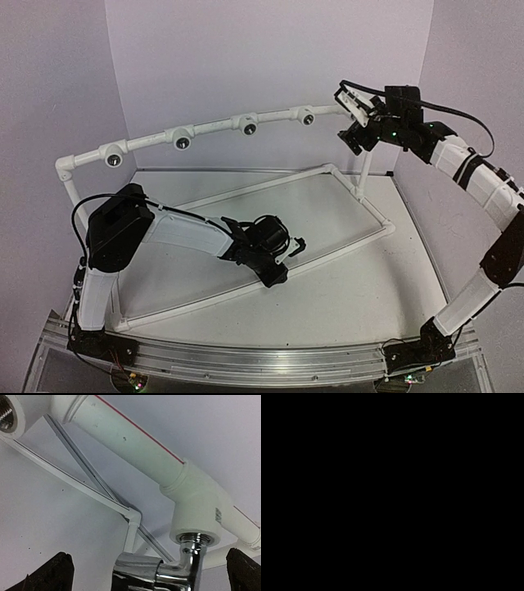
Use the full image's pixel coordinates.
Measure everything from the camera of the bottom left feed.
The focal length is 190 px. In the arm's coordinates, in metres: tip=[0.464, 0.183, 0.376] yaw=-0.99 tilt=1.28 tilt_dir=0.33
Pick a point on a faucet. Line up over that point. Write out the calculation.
Faucet: pixel (166, 574)
Going straight down, the gripper lands at: (39, 582)
Offset right in the image ≈ 0.031 m
Offset up in the image ≈ 0.000 m
Image right, in the arm's axes = (cos(yaw), sin(yaw)) = (cos(-0.99), sin(-0.99)) = (0.549, -0.836)
Image up, in the arm's axes = (-sin(yaw), cos(yaw)) = (0.836, 0.549)
Move = offset right × image right + offset up × image up = 0.031 × (0.549, -0.836) + 0.000 × (0.836, 0.549) = (0.017, -0.026) m
Target = tip + move = (0.464, 0.183) + (0.017, -0.026) = (0.481, 0.157) m
Distance to move = √(0.017² + (-0.026)²) = 0.031 m
Lined up before moving (within 0.02 m)? 0.031 ≥ 0.02, so no
